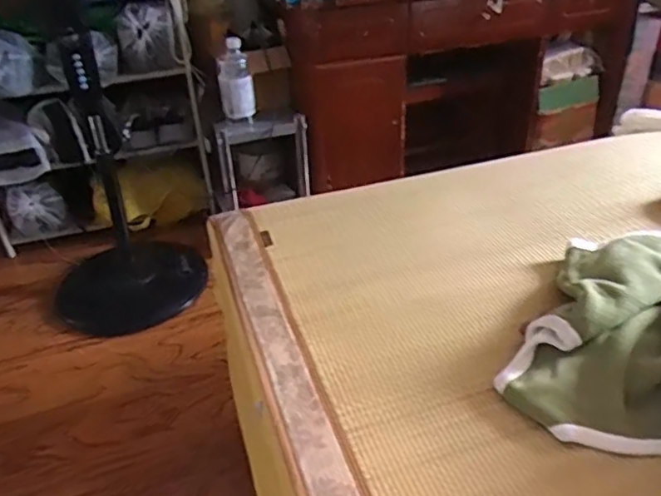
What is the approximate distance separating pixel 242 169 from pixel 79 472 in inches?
33.18

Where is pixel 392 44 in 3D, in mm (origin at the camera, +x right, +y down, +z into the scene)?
(158, -521, 1516)

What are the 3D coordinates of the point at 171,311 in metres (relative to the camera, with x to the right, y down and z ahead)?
(-0.404, 0.162, 1.504)

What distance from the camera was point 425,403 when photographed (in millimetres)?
603

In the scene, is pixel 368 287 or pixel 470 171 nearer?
pixel 368 287

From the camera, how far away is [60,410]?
118.1 centimetres

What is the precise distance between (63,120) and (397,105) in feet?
2.872

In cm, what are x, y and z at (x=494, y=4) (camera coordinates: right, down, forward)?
(42.3, -62.9, 152.9)

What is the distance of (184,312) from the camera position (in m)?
1.430

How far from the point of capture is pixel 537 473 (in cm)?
53.3

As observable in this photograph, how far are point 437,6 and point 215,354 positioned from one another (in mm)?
1011

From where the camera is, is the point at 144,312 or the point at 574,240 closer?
the point at 574,240

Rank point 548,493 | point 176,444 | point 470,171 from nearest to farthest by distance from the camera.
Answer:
1. point 548,493
2. point 470,171
3. point 176,444

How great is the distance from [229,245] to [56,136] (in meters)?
0.925

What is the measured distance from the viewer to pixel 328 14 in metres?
1.398

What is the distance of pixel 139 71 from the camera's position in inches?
61.42

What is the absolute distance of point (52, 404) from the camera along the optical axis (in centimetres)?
120.2

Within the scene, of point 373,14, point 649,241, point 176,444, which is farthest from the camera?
point 373,14

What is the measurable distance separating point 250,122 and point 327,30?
0.969 ft

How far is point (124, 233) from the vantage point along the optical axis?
1.624m

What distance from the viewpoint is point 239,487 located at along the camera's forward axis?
1026 mm

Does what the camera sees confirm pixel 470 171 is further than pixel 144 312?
No

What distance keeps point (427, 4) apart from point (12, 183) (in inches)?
44.61
